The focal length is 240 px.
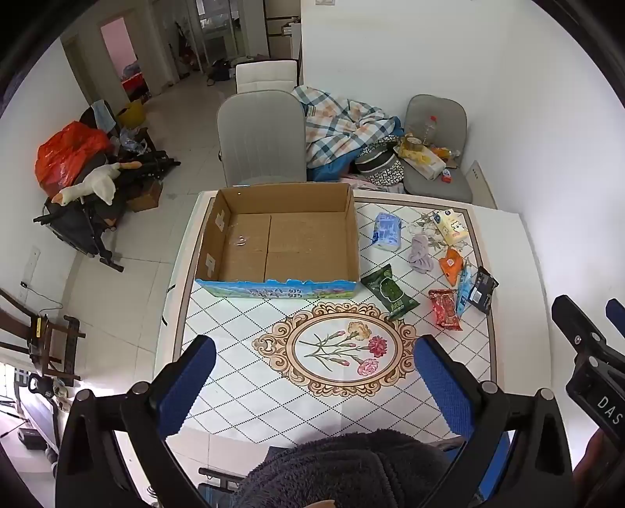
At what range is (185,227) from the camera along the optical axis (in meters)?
1.482

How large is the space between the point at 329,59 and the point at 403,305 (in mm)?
1160

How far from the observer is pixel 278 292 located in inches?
19.20

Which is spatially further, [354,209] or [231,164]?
[231,164]

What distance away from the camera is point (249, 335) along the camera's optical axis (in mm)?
502

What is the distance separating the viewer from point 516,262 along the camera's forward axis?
0.571m

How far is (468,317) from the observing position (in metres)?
0.509

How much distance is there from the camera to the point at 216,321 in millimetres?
513

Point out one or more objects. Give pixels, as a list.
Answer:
- dark fuzzy sleeve (352, 465)

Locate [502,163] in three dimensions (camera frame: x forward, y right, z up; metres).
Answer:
(0.763, 0.846, 0.461)

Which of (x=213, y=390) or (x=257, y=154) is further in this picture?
(x=257, y=154)

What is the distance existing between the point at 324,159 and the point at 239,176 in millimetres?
406

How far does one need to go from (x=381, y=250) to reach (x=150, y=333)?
1.394 meters

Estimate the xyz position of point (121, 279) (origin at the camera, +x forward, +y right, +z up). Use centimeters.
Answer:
(132.4, -140.8, -10.5)

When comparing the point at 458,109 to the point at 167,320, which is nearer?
the point at 167,320

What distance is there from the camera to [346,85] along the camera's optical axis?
3.196 feet

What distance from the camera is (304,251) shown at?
1.898 feet

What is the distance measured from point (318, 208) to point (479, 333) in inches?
20.97
